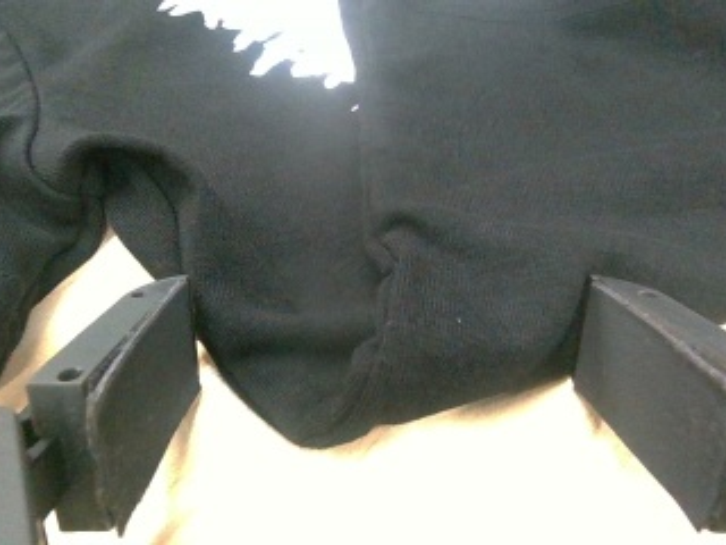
(1) Tell me which of pixel (268, 55) and pixel (268, 155) is more distant from the lens.
Solution: pixel (268, 55)
(2) Give me the range from the camera to pixel (100, 382). (Unit: mm) Roughly is fine.
Solution: 61
(3) Is pixel (139, 509) nearer than 39 millimetres to the camera or not? (yes/no)
Solution: No.
(4) Is pixel (459, 468) nearer than 50 millimetres to the camera or not? (yes/no)
Solution: No.
(5) Report the point-to-point distance between pixel (139, 509) and pixel (459, 468). (Unit: mm) Roughly is fine.
Solution: 59
(6) how far away is pixel (173, 196) from the camera in this shot
(Unit: mm) Roughly is fine.
Solution: 96
(7) What's the camera depth reading for pixel (411, 271) in mm? Roughly is fine.
Solution: 90
